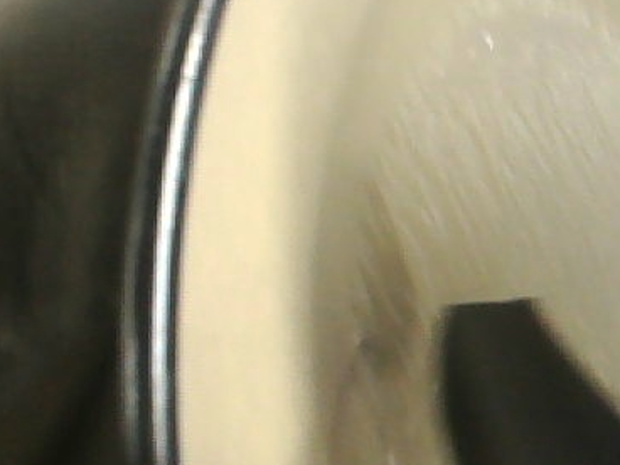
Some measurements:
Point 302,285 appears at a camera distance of 11.2 cm.
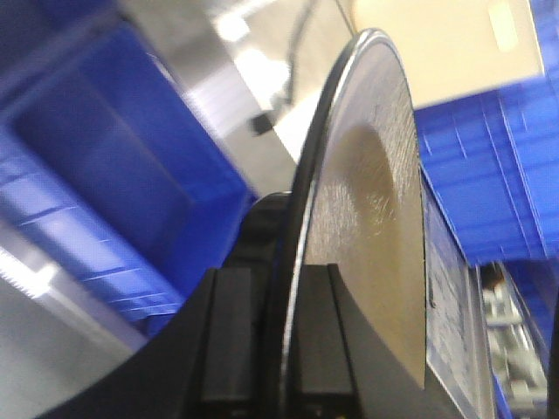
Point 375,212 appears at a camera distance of 22.0 cm.
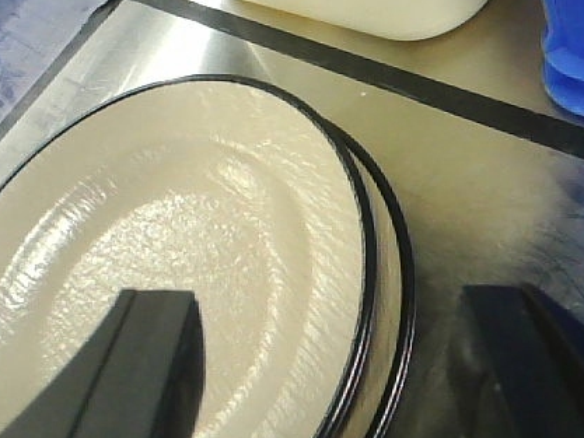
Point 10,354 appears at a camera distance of 32.7 cm.
